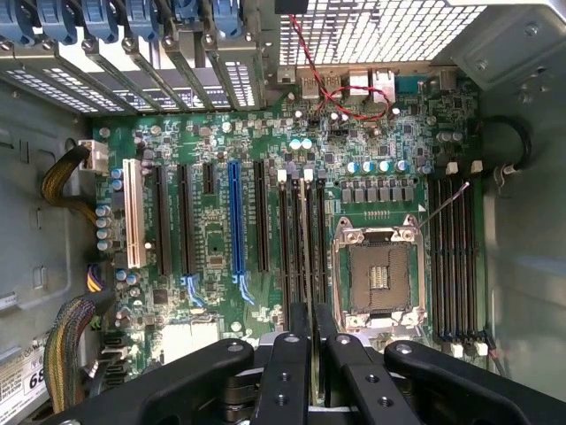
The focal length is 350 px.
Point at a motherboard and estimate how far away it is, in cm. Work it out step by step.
Position in the image: (239, 216)
Edges: (98, 246), (481, 209)
Size in pixels = √((481 - 98)² + (246 - 209)²) = 385 px
Physical size ≈ 32.0 cm
Depth = focal length · physical size / size in pixels = 350 · 32.0 / 385 = 29.1 cm
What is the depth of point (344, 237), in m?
0.288
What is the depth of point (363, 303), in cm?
29.2
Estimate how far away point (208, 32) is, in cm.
17.6
